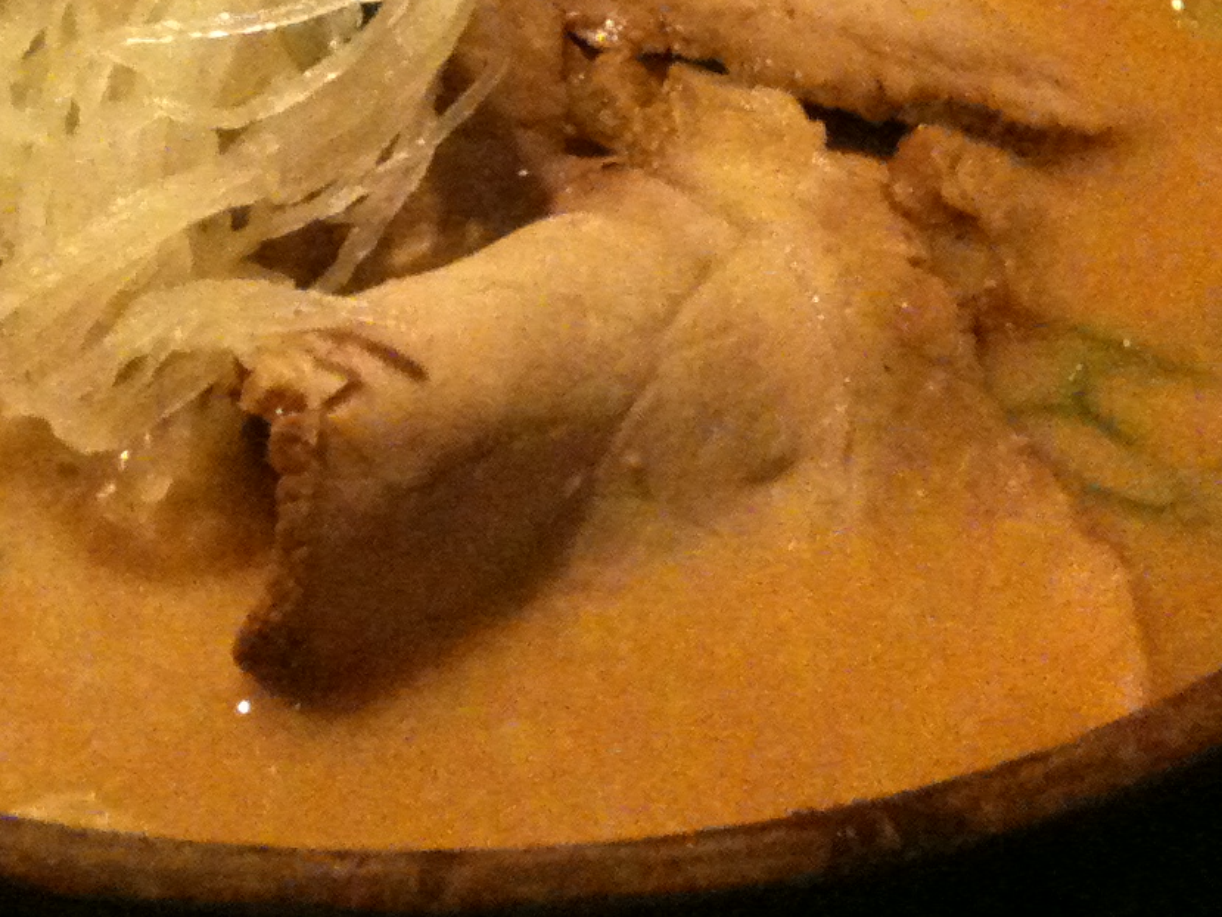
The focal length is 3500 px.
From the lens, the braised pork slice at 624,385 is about 9.2in away.
